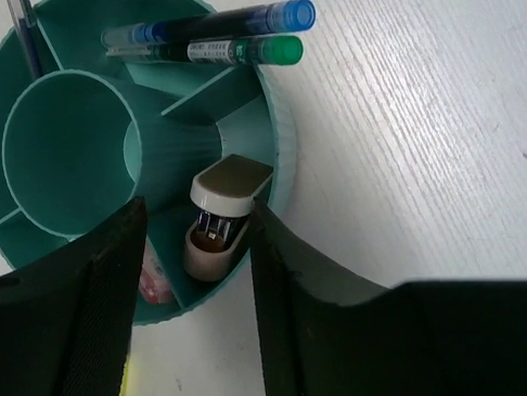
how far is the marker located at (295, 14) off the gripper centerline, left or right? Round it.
Right by 3cm
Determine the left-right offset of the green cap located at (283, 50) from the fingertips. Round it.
Right by 3cm
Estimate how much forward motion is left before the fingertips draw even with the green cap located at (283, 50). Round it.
3cm
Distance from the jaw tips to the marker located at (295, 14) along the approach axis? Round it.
3cm
